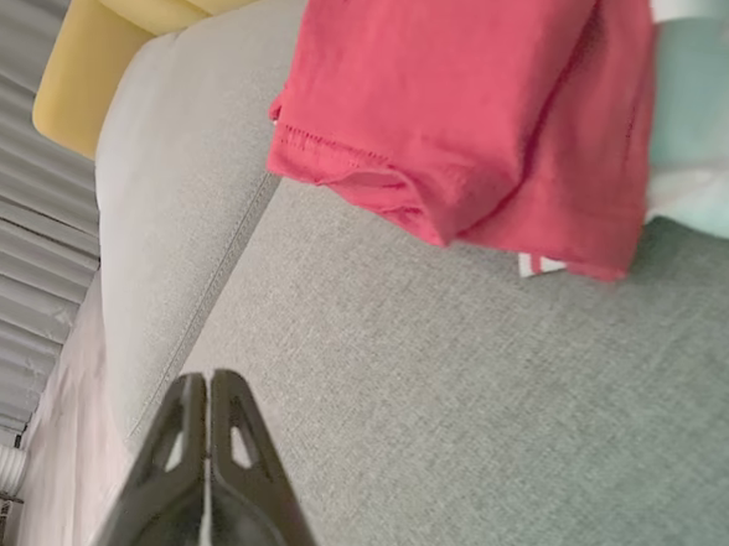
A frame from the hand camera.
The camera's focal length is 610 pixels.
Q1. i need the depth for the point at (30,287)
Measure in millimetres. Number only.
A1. 3455

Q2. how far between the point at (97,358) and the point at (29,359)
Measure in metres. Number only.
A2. 1.386

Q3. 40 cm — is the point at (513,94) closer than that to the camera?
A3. yes

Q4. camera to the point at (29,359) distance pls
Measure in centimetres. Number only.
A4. 355.9

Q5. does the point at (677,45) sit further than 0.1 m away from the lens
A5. yes

